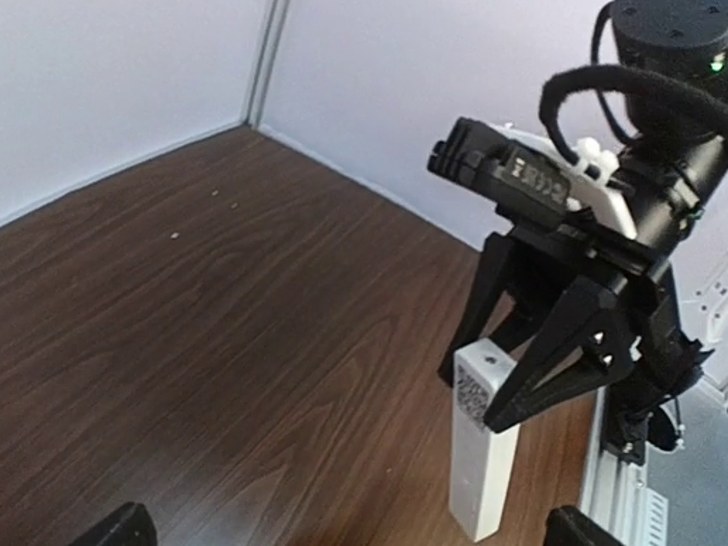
How far away does the spot at x=71, y=205 sit from the point where this was shot? Use millimetres.
513

How far away does the spot at x=673, y=312 sit from the point where this was shot? Use millimetres.
184

How far away does the spot at x=13, y=210 sit from the point where this was shot? Use millimetres.
479

How far away does the spot at x=105, y=483 sit from the point where this was shot? Use millimetres.
296

How far away does the spot at x=27, y=72 sit from the point where this was shot? Use millimetres.
416

